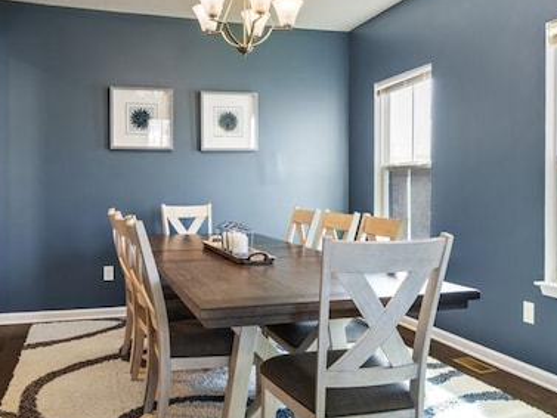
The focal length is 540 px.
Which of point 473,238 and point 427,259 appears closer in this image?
point 427,259

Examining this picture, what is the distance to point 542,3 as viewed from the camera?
306 cm

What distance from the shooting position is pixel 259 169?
16.2 feet

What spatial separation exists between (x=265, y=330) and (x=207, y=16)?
166 cm

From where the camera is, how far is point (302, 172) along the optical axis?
509 cm

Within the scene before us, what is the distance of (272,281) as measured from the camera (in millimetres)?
1982

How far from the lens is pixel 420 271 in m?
1.64

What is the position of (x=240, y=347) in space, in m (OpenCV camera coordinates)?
(-0.15, 0.54, 2.10)

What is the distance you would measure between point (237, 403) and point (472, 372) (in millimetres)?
1674

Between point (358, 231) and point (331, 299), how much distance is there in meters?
1.31

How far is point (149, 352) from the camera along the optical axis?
235 centimetres

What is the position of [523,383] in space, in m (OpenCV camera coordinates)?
(1.33, 0.95, 3.05)

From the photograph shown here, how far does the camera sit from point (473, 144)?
3.61 m

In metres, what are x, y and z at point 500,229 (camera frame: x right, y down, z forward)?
(1.35, 0.13, 3.40)

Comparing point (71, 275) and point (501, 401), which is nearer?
point (501, 401)

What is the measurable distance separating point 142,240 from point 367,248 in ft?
3.07

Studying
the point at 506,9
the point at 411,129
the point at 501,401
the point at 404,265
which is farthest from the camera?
the point at 411,129

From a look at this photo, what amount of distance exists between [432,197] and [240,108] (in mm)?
1842

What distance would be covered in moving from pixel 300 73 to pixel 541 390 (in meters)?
3.28

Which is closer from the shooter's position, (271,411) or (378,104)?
(271,411)

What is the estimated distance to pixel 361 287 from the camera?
5.23 ft

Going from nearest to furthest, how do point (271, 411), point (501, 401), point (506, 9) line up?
point (271, 411) → point (501, 401) → point (506, 9)

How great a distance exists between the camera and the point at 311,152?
5114 mm
